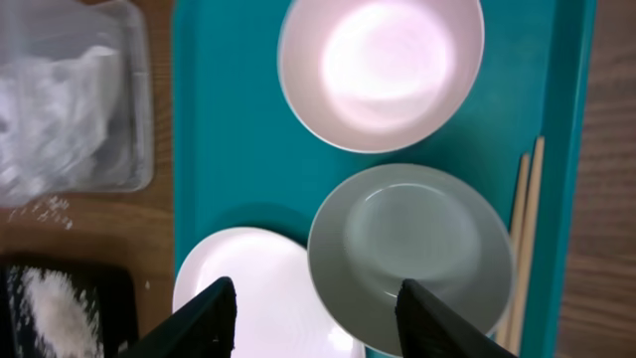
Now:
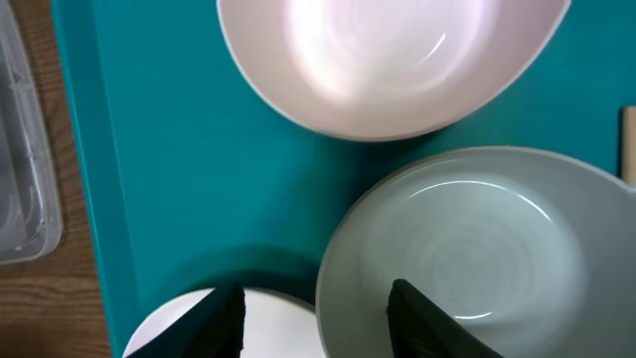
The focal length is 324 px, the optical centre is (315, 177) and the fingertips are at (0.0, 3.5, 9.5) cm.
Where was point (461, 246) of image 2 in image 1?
[408, 228]
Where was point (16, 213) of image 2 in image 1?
[125, 159]
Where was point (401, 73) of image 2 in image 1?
[390, 107]
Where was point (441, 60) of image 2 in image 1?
[416, 104]
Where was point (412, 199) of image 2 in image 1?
[381, 192]
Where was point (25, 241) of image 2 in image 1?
[127, 178]
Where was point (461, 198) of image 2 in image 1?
[412, 197]
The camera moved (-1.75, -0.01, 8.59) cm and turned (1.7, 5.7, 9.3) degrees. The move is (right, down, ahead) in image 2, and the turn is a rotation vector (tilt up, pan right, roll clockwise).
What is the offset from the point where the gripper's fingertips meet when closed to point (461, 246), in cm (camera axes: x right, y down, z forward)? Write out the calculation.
Same point in image 1: (408, 228)
Lens distortion: small
Without the rotation = (408, 228) rotated by (-1.7, -5.7, -9.3) degrees = (382, 224)
Disparity in x = 382 - 461 = -79 px
Pixels from centre = 382 - 315 = 67 px
Depth = (focal length * move right - pixels from centre * move ahead) / disparity = (324 * (-1.75) - 67 * 8.59) / (-79) = (-567 - 575.53) / (-79) = -1142.53 / (-79) = 14.5 cm
Right of the camera = (x - centre x) * depth / focal length = (461 - 315) * 14.5 / 324 = 6.5 cm
Down from the camera = (y - centre y) * depth / focal length = (246 - 177) * 14.5 / 324 = 3.1 cm
Offset = (right, down, depth) - fingertips = (6.5, 3.1, 14.5) - (0.0, 3.5, 9.5) = (6.5, -0.4, 5.0) cm
Would the fingertips close on that exact spot? no
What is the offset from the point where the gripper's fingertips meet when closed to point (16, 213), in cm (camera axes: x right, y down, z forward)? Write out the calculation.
Same point in image 1: (125, 159)
Lens distortion: small
Without the rotation = (125, 159) rotated by (-1.7, -5.7, -9.3) degrees = (79, 203)
Disparity in x = 79 - 16 = 63 px
Pixels from centre = 79 - 315 = -236 px
Depth = (focal length * move right - pixels from centre * move ahead) / disparity = (324 * (-1.75) - (-236) * 8.59) / 63 = (-567 - (-2027.24)) / 63 = 1460.24 / 63 = 23.2 cm
Right of the camera ~ -21.7 cm
Down from the camera ~ 2.6 cm
Offset = (right, down, depth) - fingertips = (-21.7, 2.6, 23.2) - (0.0, 3.5, 9.5) = (-21.7, -0.9, 13.7) cm
Would the fingertips close on that exact spot? no
